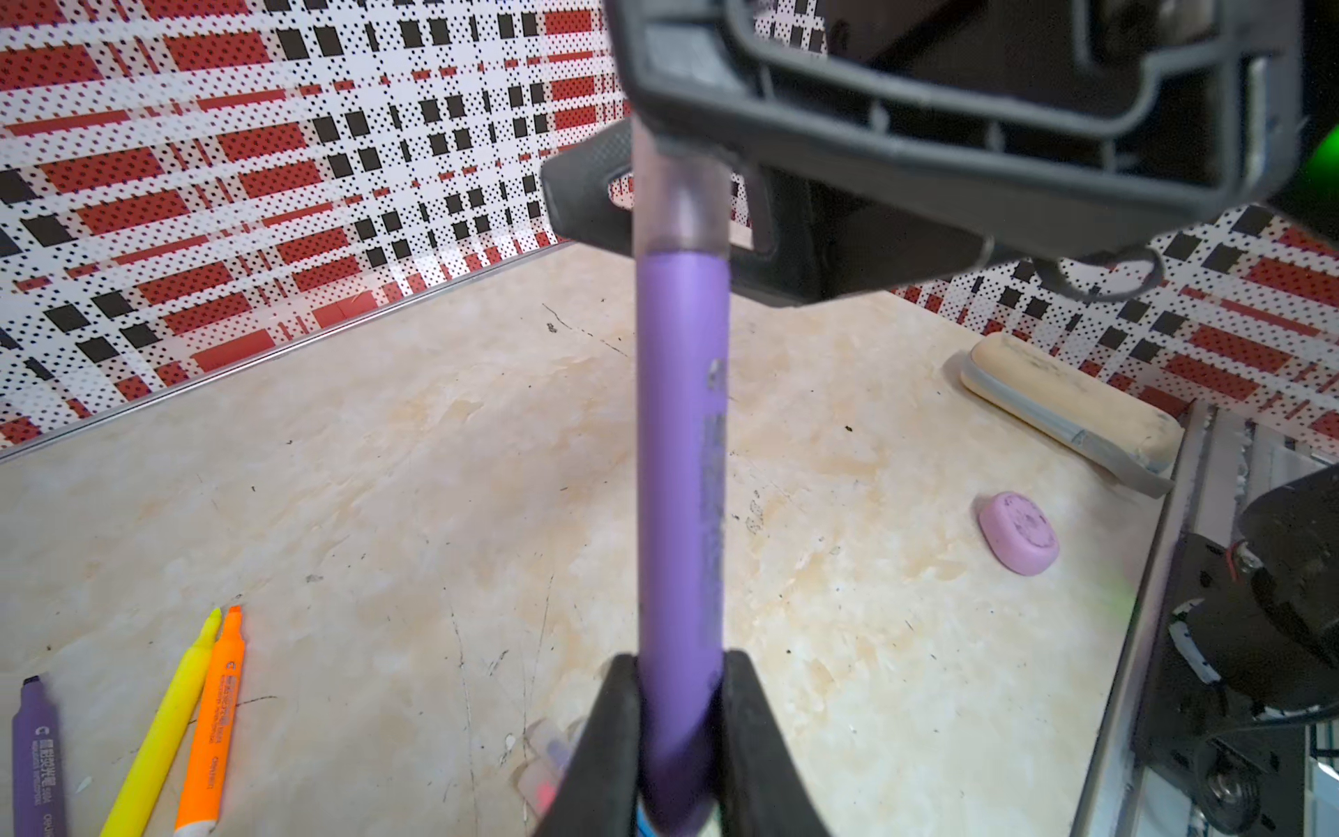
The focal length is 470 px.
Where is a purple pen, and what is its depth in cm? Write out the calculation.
Pixel: (681, 471)
Edges: (636, 477), (724, 476)
Size in pixels = √((724 − 636)² + (477 − 476)²) = 88 px
Physical size ≈ 1.3 cm
Depth = focal length × physical size ÷ size in pixels = 470 × 1.3 ÷ 88 = 6.9 cm
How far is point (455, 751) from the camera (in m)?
0.26
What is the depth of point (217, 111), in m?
0.42
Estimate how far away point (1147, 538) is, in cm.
37.7
